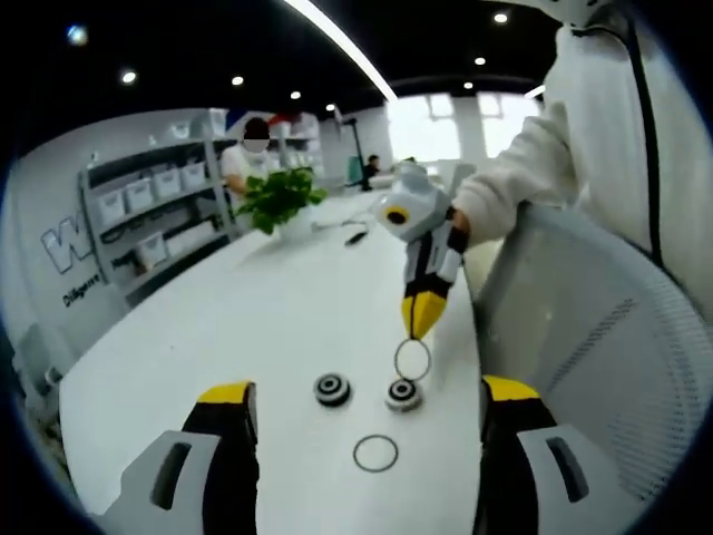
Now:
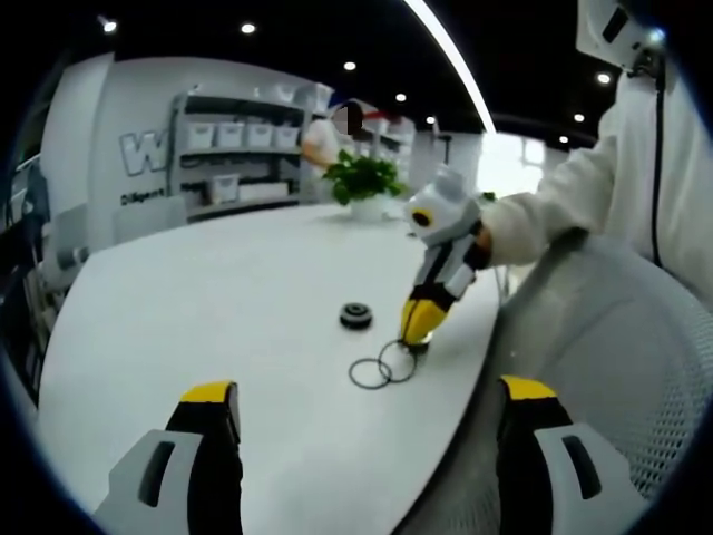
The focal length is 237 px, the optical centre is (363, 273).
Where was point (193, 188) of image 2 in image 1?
[124, 262]
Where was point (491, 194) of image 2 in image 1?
[411, 159]
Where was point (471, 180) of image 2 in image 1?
[388, 152]
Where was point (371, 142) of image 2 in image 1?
[278, 149]
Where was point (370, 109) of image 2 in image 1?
[269, 117]
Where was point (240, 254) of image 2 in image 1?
[187, 339]
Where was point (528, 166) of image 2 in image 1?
[438, 120]
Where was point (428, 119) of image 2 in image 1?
[328, 107]
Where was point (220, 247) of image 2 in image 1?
[166, 336]
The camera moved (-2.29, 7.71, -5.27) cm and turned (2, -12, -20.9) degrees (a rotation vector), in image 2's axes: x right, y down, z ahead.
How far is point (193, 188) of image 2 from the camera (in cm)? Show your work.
Match in image 1: (124, 262)
Lens distortion: too large to triangulate
Estimated depth: about 198.9 cm
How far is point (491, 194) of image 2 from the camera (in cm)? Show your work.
Match in image 1: (411, 159)
Lens distortion: too large to triangulate
Estimated depth: about 370.7 cm
